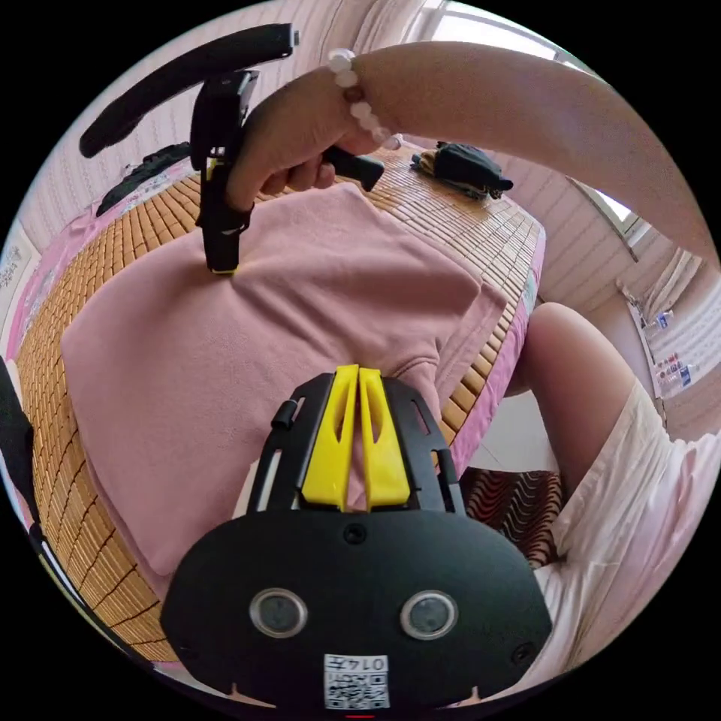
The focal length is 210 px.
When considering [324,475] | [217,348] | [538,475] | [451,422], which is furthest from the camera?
[538,475]

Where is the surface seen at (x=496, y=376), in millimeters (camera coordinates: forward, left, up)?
(260, -188, -12)

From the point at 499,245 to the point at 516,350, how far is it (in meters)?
0.321

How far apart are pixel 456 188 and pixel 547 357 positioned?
0.669 metres

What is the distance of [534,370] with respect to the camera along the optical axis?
1.159ft

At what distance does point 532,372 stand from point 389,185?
592mm

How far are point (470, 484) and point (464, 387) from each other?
336 millimetres

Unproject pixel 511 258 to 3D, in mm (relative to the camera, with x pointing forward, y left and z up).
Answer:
(422, -387, 282)

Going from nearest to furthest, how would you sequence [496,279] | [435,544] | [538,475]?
[435,544] < [538,475] < [496,279]

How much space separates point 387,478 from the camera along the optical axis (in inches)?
2.64

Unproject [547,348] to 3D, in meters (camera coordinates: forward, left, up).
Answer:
(0.323, -0.367, 0.038)

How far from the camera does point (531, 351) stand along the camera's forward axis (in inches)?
14.14

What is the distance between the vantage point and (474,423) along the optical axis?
221mm

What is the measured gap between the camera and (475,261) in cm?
35.4

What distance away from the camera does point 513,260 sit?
1.369 ft

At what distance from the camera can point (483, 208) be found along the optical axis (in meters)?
0.547

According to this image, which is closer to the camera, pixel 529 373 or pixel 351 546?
pixel 351 546

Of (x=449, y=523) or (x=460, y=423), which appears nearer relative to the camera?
(x=449, y=523)

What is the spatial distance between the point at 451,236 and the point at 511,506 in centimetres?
55.3

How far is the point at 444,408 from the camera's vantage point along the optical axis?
214 millimetres

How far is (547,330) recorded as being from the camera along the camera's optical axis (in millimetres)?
330

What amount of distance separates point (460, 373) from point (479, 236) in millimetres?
424
